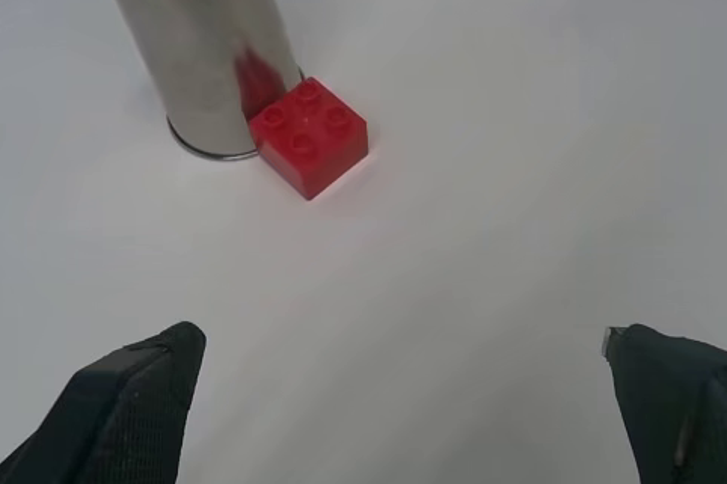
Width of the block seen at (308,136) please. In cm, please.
3.5cm

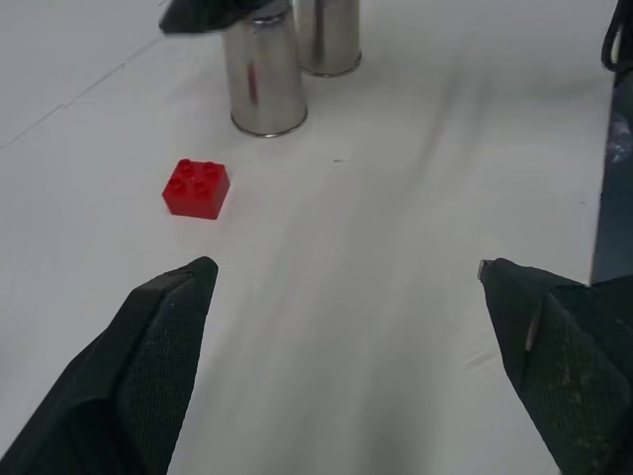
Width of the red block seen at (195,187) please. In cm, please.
3.7cm

